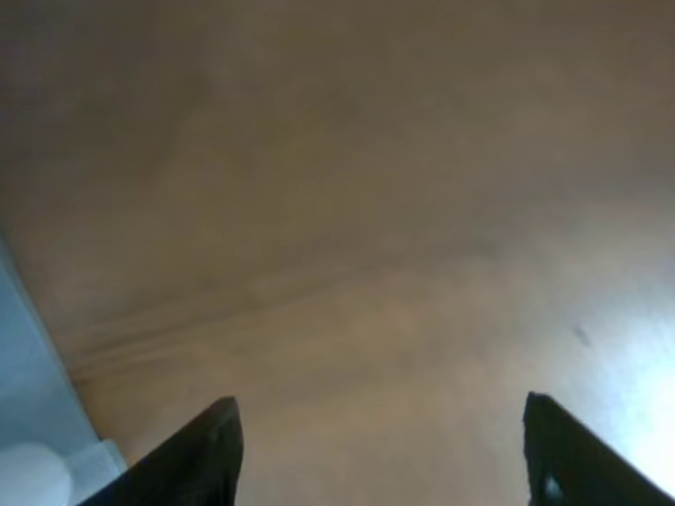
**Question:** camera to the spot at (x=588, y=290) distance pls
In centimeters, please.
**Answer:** 28.9

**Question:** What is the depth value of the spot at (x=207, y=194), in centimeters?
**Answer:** 32.3

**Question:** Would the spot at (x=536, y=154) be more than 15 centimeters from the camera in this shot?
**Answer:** Yes

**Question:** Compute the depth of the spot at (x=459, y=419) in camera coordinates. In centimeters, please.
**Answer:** 31.2

